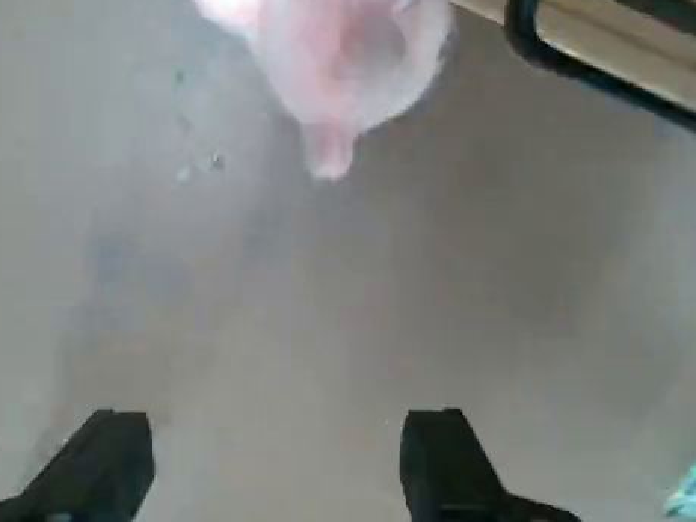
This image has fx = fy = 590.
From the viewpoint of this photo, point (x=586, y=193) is 48.4 cm away.
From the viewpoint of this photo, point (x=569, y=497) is 61.9 cm away.
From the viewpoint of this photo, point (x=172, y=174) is 45.1 cm away.
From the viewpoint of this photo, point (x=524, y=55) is 19.6 cm away.
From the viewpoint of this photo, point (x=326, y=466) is 57.7 cm away.
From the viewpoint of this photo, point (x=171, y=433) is 54.8 cm away.
